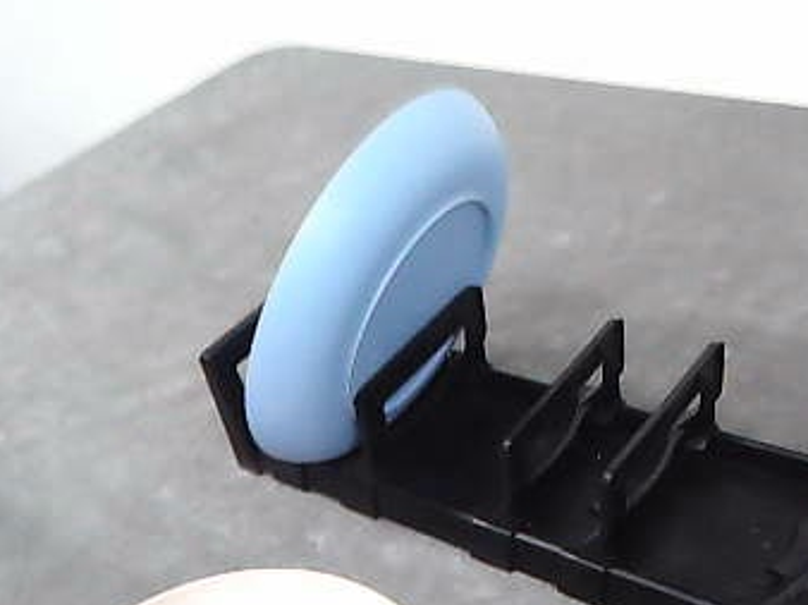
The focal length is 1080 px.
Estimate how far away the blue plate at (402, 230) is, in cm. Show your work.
Physical size ≈ 18.5 cm
Edges: (251, 429), (491, 122)
Apparent size = √((491 - 251)² + (429 - 122)²) = 390 px
Depth = focal length · physical size / apparent size = 1080 · 18.5 / 390 = 51.2 cm
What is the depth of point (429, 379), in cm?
57.6
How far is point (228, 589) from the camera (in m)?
0.512
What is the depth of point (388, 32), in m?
1.021
